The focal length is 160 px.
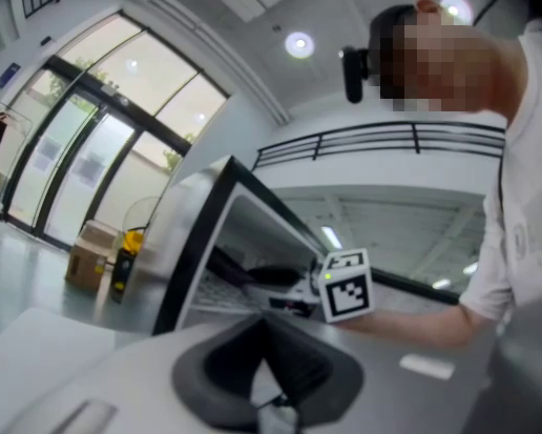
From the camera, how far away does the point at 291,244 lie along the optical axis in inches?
13.38

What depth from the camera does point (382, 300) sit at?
1.083 ft

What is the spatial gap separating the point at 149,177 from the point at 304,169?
2.58 metres

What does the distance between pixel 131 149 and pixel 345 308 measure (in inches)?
129.15

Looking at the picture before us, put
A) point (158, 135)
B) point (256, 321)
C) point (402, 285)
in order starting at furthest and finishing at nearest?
1. point (158, 135)
2. point (402, 285)
3. point (256, 321)

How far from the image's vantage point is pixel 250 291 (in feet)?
0.74

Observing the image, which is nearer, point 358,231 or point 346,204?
point 346,204

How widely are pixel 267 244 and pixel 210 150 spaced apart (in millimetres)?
3042

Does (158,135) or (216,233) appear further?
(158,135)

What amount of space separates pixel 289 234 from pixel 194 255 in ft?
0.55

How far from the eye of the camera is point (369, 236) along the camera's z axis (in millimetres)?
3191

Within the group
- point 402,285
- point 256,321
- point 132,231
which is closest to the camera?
point 256,321

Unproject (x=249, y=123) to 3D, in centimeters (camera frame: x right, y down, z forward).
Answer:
(-48.9, -225.3, 353.1)

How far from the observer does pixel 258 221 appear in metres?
0.26

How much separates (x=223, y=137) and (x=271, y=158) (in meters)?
1.11

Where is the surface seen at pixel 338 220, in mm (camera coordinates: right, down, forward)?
(1257, 44, 2832)

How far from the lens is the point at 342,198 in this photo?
2565mm

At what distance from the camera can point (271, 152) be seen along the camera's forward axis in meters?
3.48

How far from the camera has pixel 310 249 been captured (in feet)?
1.04

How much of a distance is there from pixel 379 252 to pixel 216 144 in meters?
4.57

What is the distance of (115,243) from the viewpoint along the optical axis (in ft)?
5.93

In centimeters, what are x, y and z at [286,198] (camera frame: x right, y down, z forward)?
(31.7, -39.6, 328.9)
